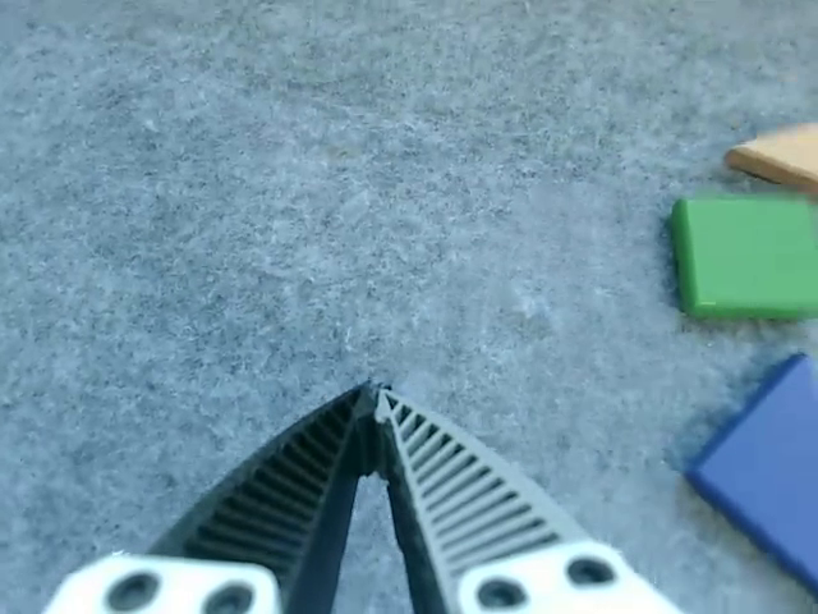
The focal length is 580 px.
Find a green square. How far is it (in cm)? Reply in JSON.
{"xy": [748, 255], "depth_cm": 15.5}
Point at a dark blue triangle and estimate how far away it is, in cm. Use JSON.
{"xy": [768, 463], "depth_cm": 13.7}
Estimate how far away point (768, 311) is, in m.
0.152
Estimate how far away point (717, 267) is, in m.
0.154
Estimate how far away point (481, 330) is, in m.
0.163
